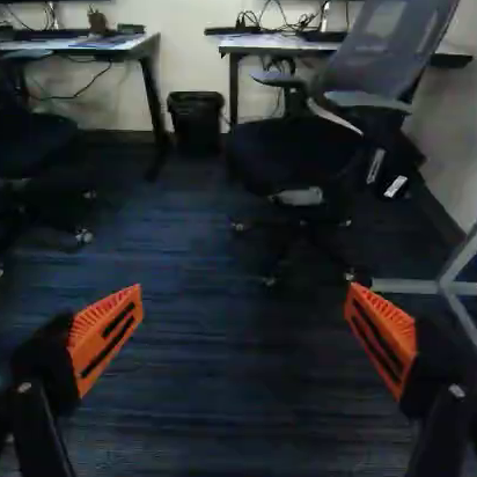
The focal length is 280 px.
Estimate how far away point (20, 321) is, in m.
1.070
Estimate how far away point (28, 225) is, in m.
1.412
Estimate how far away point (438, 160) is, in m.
1.562
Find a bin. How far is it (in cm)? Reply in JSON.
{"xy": [195, 122], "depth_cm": 195.2}
